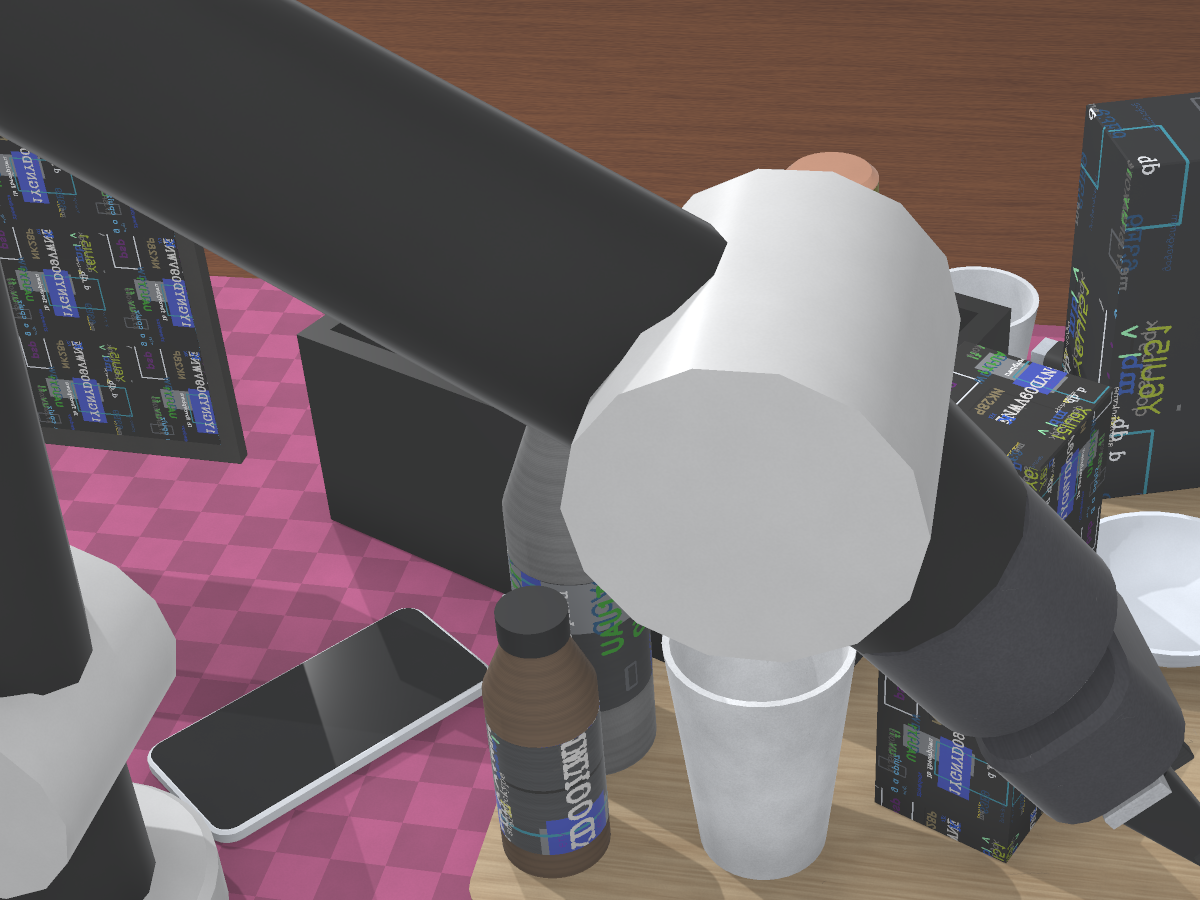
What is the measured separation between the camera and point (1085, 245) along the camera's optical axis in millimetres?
985

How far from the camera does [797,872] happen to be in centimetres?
82.4

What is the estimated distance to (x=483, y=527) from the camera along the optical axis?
38.10 inches

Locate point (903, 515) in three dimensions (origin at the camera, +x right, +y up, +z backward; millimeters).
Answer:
(75, -16, -472)

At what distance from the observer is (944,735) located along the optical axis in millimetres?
802

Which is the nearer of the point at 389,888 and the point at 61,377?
the point at 389,888

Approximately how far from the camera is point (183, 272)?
2.963 feet

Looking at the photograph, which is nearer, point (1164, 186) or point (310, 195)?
point (310, 195)

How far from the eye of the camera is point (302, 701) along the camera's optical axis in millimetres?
921

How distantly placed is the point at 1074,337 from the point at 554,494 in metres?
0.36

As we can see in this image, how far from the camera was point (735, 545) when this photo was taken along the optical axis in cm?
48.9

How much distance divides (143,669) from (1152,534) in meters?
0.51

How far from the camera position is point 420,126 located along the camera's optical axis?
1.644 ft

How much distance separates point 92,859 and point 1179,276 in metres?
0.57

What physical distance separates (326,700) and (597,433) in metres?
0.48

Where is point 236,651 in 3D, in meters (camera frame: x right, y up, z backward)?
(-0.183, -0.102, -0.966)

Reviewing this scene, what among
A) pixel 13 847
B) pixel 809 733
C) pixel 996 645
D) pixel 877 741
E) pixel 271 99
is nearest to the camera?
pixel 271 99
